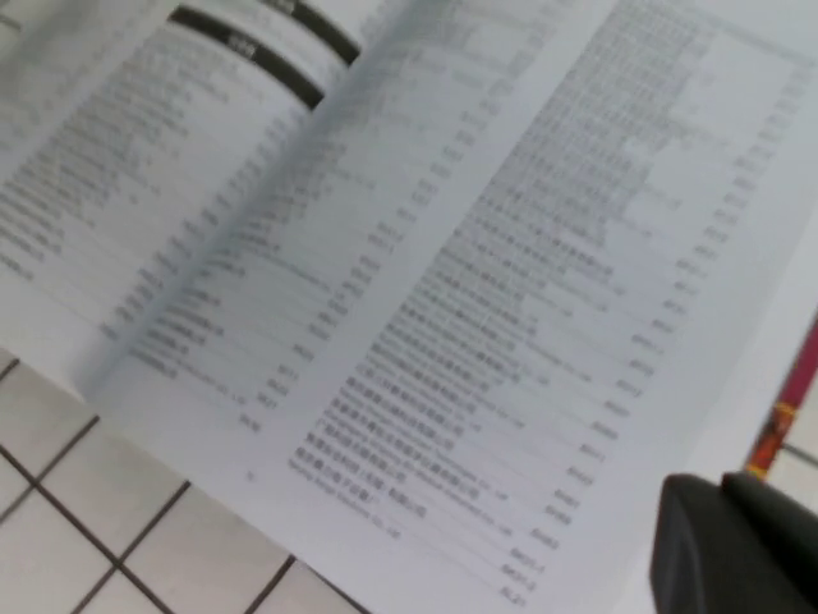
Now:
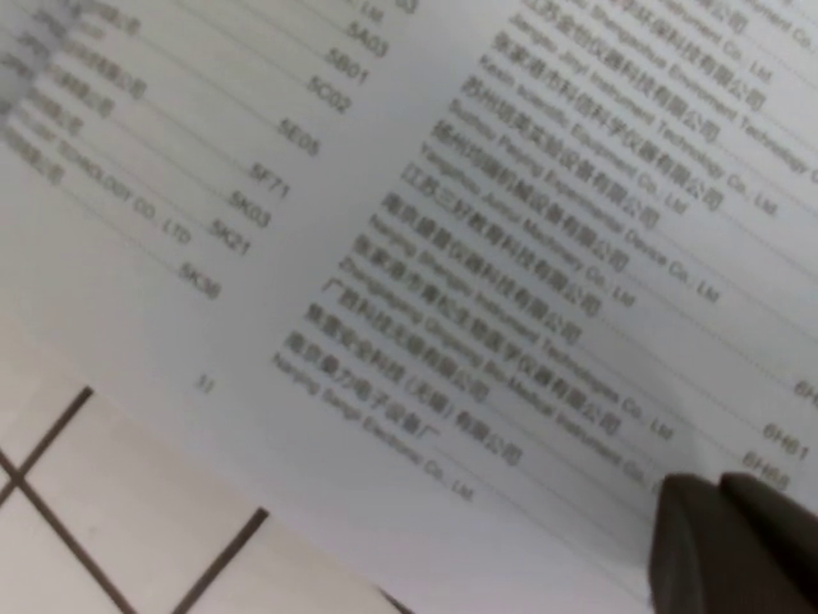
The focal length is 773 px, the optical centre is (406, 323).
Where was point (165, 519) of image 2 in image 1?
[219, 582]
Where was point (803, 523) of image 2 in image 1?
on the gripper
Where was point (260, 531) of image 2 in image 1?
[281, 582]
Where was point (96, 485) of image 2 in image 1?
[174, 563]
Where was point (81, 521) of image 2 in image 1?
[164, 587]
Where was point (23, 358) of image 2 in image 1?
[125, 487]
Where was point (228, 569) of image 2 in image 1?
[261, 609]
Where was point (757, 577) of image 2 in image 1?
on the gripper
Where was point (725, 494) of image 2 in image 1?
on the gripper
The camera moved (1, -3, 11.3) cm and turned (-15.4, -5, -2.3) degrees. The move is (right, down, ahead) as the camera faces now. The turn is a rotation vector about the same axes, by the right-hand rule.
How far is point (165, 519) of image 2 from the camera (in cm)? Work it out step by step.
Match in image 1: (219, 582)
Lens distortion: small
With the camera's turn undone = (219, 582) rotated by (15.4, 5, 2.3) degrees = (291, 357)
Parallax in y = 357 - 519 = -162 px
Pixels from centre = 357 - 323 = 34 px
Depth = (focal length * move down - pixels from centre * move ahead) / parallax = (773 * (-3) - 34 * 11.3) / (-162) = (-2319 - 384.2) / (-162) = -2703.2 / (-162) = 16.7 cm
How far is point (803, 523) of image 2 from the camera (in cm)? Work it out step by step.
Match in image 1: it moves with the camera, so can't triangulate
Depth ~ 9.8 cm
